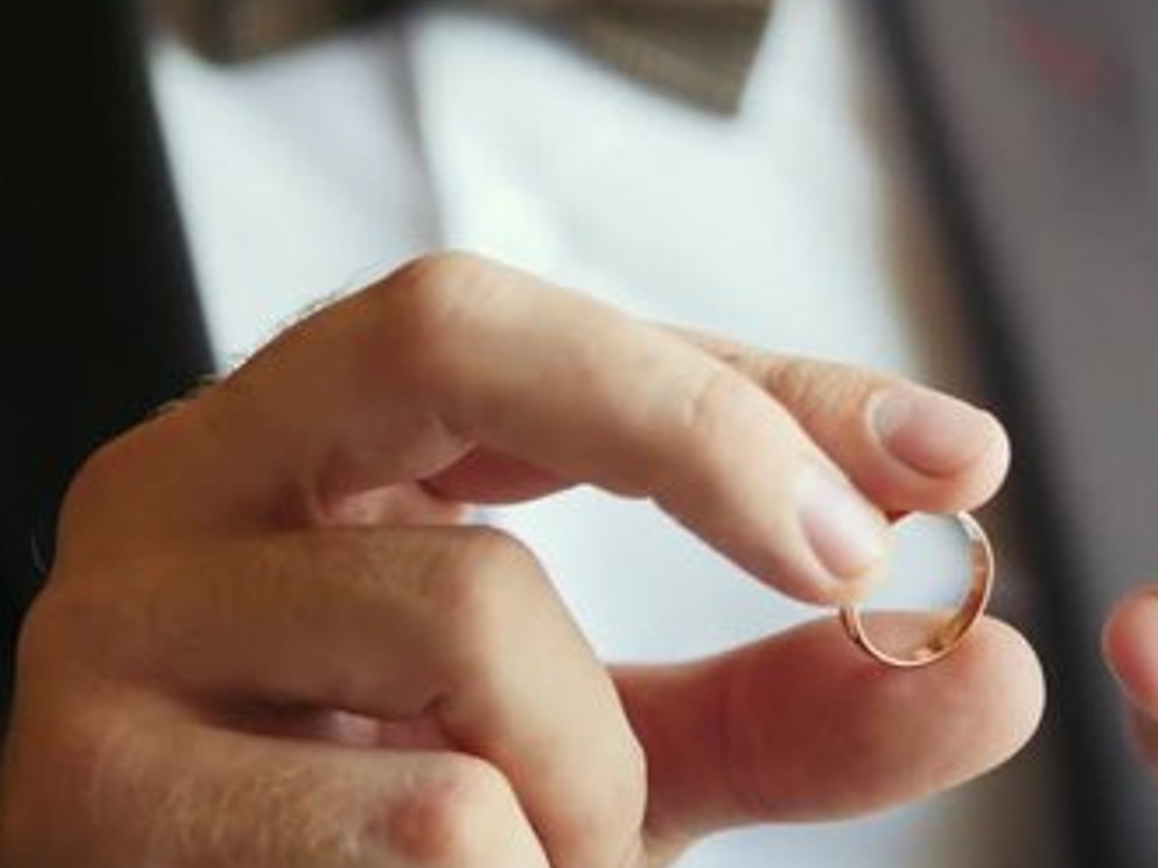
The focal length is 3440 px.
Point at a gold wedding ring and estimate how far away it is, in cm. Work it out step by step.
Pixel: (956, 614)
Edge pixels: (876, 659), (995, 547)
Size in the image = sqrt((995 - 876)**2 + (659 - 547)**2) = 163 px
Real size ~ 2.0 cm
Distance = focal length * real size / size in the image = 3440 * 2.0 / 163 = 42.2 cm
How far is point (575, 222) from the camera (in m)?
0.60
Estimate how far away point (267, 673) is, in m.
0.40
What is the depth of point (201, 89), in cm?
57.7
